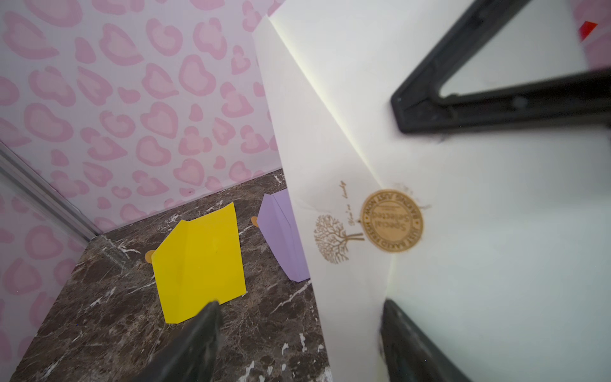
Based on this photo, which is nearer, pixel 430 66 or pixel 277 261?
pixel 430 66

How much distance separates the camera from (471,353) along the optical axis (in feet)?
0.226

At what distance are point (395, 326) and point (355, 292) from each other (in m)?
0.020

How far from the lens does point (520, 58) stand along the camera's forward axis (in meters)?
0.060

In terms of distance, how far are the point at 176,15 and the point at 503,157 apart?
0.517 m

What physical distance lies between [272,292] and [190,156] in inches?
14.76

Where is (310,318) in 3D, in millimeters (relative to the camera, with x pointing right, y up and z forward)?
(16, -166, 297)

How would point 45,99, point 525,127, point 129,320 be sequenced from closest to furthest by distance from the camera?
point 525,127 → point 129,320 → point 45,99

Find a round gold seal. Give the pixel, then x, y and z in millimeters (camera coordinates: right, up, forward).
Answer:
[392, 220], at (37, -11, 84)

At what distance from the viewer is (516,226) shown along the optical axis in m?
0.063

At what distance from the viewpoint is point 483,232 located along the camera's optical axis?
68mm

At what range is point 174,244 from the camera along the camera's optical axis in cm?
42.5

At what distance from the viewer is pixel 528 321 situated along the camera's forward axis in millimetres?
61

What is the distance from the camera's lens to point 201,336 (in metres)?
0.074

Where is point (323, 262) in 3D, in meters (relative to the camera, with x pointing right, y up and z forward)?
(0.013, -0.034, 0.108)

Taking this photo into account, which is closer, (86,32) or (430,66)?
(430,66)

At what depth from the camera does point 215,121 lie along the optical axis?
50.1 cm

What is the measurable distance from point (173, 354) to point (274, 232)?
338 mm
